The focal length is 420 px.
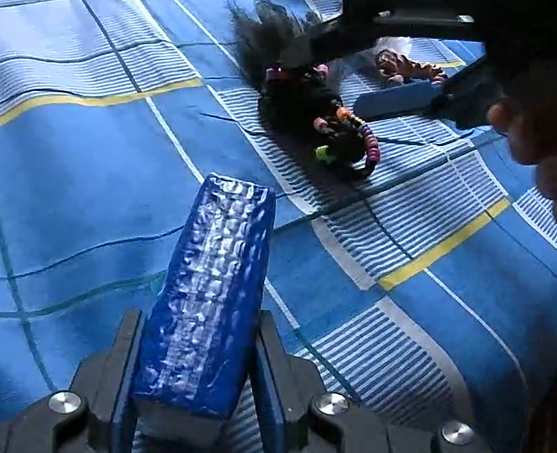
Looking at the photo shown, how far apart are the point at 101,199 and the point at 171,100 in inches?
3.23

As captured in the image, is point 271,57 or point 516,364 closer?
point 516,364

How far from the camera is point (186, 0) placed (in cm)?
30.6

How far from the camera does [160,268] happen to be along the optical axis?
0.16 meters

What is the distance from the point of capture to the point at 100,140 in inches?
7.45

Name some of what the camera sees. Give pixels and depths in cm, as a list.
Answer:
- blue checked bedspread [34,213]: 15.4 cm
- blue wrapped pack [208,306]: 10.5 cm

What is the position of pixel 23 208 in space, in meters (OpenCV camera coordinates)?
(-0.105, -0.007, 0.154)

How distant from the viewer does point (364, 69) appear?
1.068 ft

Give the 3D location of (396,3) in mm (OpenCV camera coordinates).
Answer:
(53, -90, 153)

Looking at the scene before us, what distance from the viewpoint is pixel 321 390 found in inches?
3.49

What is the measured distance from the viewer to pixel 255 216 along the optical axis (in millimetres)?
127

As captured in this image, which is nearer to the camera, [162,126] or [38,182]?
[38,182]

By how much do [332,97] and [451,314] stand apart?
13.2 cm

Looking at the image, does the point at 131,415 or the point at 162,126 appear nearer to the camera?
the point at 131,415

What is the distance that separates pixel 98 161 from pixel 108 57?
0.09m

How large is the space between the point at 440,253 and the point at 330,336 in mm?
91

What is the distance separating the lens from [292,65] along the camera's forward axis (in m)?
0.20

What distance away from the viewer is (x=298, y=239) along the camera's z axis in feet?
0.63
